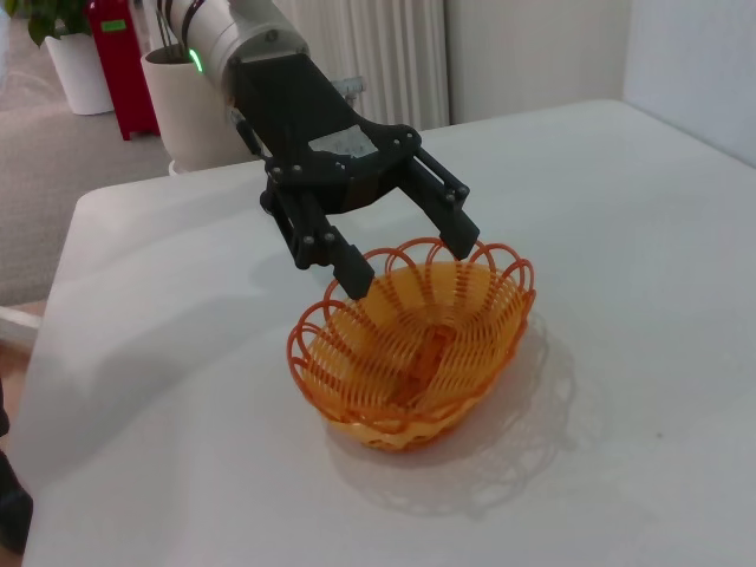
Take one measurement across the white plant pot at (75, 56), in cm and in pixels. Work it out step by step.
Actual size: about 31.2 cm
Edge pixels: (68, 35), (92, 113)
Size in the image = sqrt((92 - 68)^2 + (113 - 35)^2) = 82 px
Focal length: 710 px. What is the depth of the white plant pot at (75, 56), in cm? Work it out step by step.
Distance from the camera = focal length * actual size / size in the image = 710 * 31.2 / 82 = 270.1 cm
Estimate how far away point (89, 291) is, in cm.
54.8
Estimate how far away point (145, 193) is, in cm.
71.4
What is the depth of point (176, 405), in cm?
41.5
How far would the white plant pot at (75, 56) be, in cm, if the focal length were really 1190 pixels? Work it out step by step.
Distance from the camera = focal length * actual size / size in the image = 1190 * 31.2 / 82 = 452.8 cm
